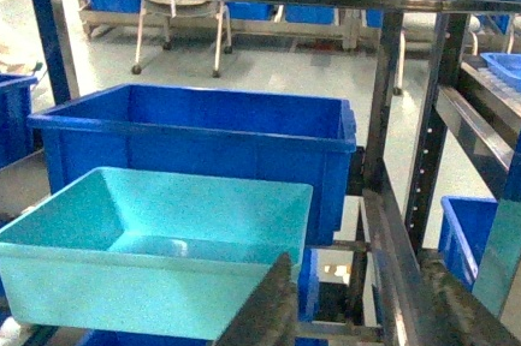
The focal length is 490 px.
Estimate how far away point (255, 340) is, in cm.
7.4
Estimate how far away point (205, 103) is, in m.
1.04
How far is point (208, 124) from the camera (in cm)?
105.2
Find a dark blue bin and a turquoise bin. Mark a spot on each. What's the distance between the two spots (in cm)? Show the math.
Dark blue bin: at (114, 138), depth ≈ 70.9 cm
Turquoise bin: at (112, 232), depth ≈ 71.0 cm
Gap in the image plane ≈ 13.8 cm
Depth gap = 71.0 - 70.9 = 0.1 cm
Straight-line distance = √(gap in the image plane² + depth gap²) = √(13.8² + 0.1²) = 13.8 cm
